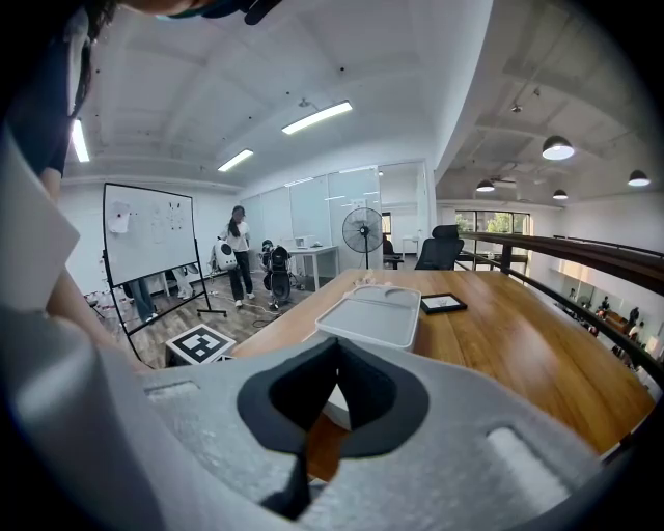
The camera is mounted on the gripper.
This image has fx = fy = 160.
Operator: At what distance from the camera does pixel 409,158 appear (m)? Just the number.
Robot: 2.35
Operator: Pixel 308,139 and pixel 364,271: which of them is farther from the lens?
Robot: pixel 308,139
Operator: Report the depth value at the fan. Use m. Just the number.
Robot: 2.67
